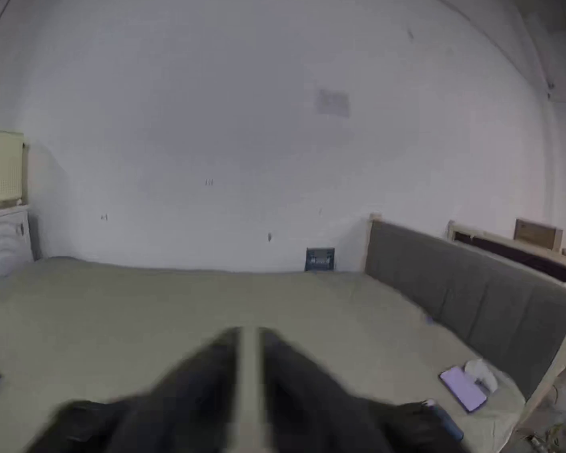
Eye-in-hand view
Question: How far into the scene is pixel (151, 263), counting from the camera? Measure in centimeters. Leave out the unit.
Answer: 112.1

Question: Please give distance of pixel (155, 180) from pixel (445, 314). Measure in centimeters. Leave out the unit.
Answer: 145.5

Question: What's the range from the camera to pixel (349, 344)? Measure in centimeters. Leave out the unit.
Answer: 62.2

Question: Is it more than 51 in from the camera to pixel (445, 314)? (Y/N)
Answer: N

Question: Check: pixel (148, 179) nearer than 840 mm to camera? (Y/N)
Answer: N

